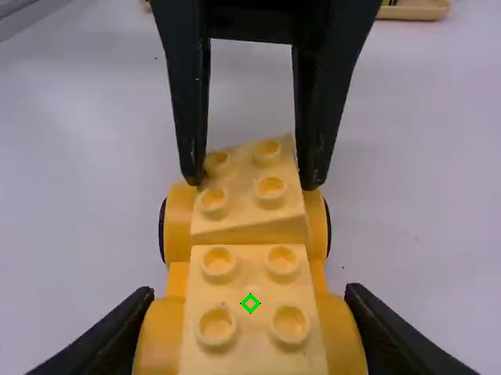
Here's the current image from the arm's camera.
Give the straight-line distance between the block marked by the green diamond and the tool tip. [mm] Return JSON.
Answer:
{"result_mm": 23}
